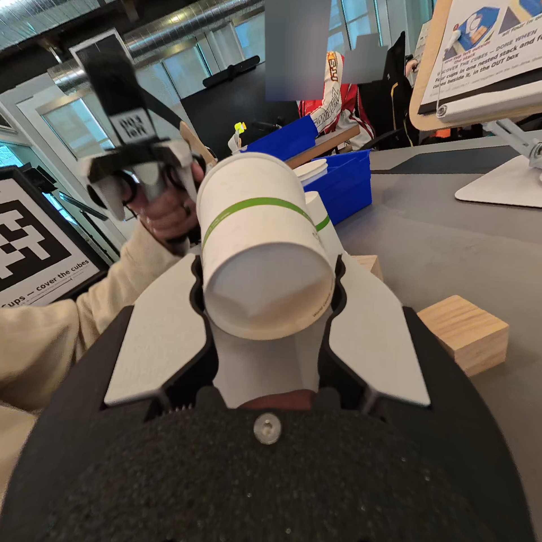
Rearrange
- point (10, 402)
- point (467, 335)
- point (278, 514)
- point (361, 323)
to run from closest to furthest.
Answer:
1. point (278, 514)
2. point (361, 323)
3. point (467, 335)
4. point (10, 402)

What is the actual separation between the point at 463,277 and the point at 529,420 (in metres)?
0.137

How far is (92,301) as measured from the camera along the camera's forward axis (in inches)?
14.36

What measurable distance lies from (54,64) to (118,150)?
5200 millimetres

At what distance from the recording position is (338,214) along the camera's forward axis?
450 millimetres

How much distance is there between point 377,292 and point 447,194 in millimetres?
402

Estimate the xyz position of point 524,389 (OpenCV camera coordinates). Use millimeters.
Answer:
(163, 77, 147)

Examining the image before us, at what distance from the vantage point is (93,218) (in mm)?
4147

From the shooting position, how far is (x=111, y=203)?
0.211 meters

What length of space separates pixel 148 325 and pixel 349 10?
6.812m

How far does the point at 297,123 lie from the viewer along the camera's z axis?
0.874 metres

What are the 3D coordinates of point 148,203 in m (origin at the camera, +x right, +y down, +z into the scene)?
(-0.147, -0.082, 0.274)

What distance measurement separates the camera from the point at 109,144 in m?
4.170

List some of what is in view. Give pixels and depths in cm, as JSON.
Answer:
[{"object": "bin", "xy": [349, 187], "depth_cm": 43.2}, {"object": "table", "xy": [439, 235], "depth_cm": 30.5}, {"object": "cup", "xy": [263, 249], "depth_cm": 9.3}]

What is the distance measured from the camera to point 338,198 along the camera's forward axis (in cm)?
43.4

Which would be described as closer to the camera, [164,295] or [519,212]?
[164,295]

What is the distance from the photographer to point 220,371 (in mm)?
267

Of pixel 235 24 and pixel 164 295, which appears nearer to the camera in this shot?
pixel 164 295
